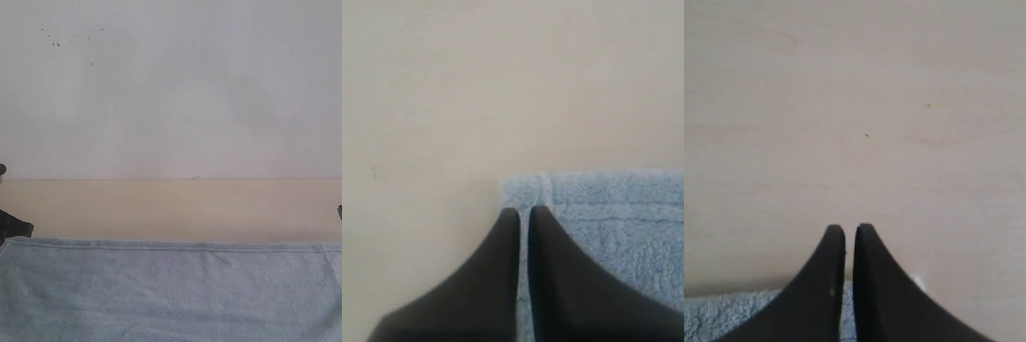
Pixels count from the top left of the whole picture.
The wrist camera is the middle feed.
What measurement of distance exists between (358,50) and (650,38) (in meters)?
0.162

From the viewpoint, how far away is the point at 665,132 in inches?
6.47

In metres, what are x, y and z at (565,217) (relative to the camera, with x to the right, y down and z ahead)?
(0.023, 0.020, 0.155)

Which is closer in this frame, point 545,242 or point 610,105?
point 545,242

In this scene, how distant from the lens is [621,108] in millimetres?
171

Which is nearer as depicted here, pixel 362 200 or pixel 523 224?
pixel 523 224

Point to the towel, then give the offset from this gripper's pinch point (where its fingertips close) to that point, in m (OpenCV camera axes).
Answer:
(653,228), offset (0.054, -0.002, 0.028)

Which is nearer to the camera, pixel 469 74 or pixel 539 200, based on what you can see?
pixel 539 200

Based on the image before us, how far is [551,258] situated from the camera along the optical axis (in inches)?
3.24

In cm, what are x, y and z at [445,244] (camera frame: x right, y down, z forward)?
(-3.2, 3.4, 16.9)

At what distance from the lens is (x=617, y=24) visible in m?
0.183

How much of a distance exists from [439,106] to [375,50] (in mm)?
56

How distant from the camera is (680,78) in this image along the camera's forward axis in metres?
0.170

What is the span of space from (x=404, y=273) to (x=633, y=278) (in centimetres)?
10.2

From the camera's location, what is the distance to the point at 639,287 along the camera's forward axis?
0.471 ft

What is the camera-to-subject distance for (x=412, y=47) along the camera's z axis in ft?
0.655

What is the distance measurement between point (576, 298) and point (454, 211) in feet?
0.376

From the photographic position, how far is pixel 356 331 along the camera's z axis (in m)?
0.166
